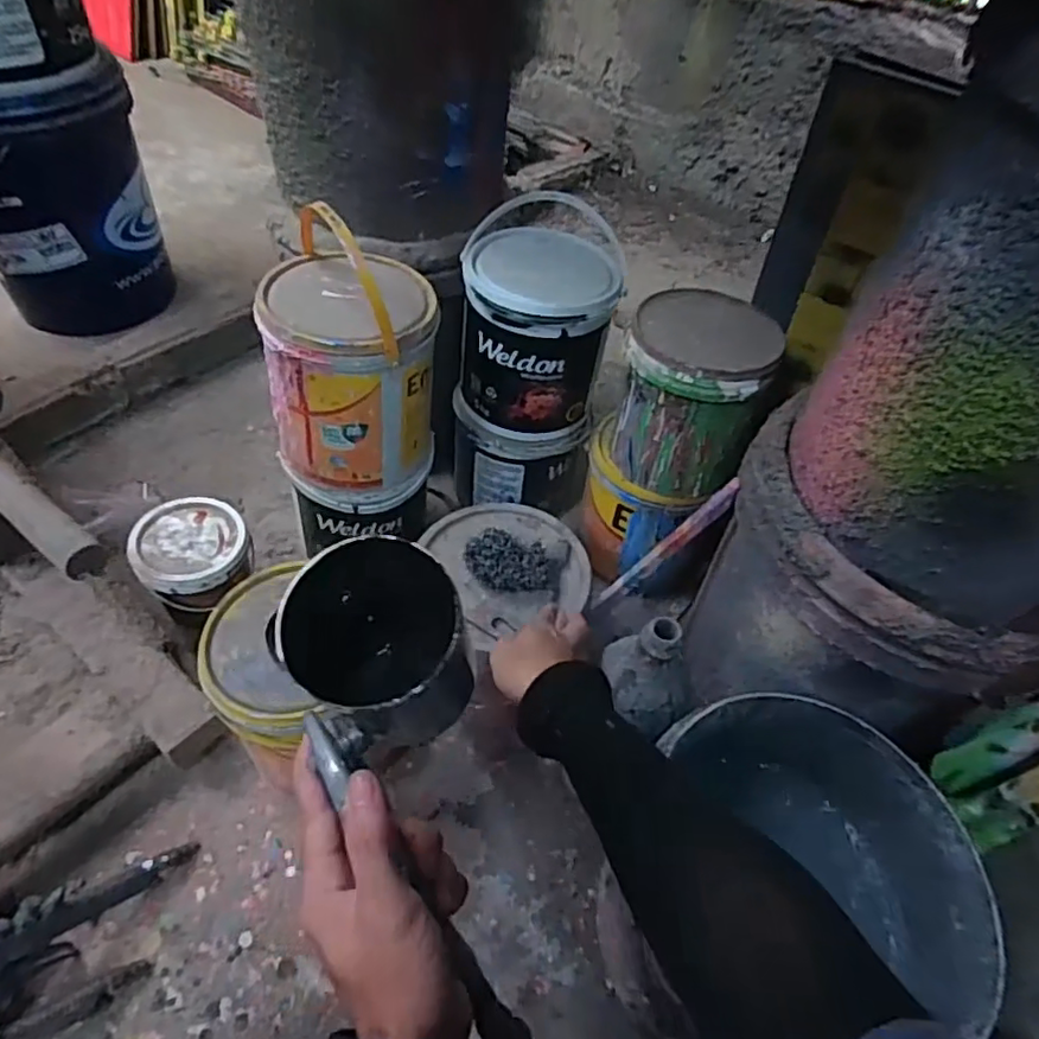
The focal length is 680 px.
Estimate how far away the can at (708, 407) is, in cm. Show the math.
Edges: (721, 292), (659, 495)
Actual span ≈ 23.7 cm
Span in the image = √((721 - 659)² + (495 - 292)²) = 212 px
Depth = focal length × actual span / span in the image = 680 × 23.7 / 212 = 76.0 cm
